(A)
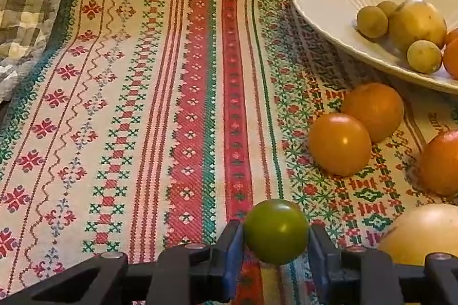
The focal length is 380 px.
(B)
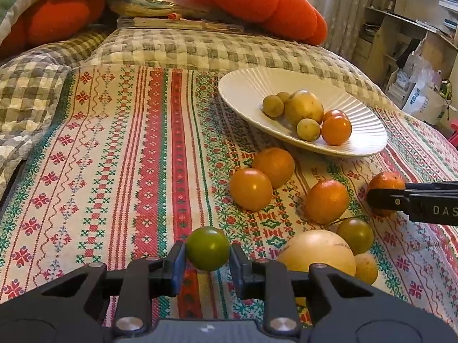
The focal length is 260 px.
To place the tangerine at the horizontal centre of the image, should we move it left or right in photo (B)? left
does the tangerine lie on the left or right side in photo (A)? right
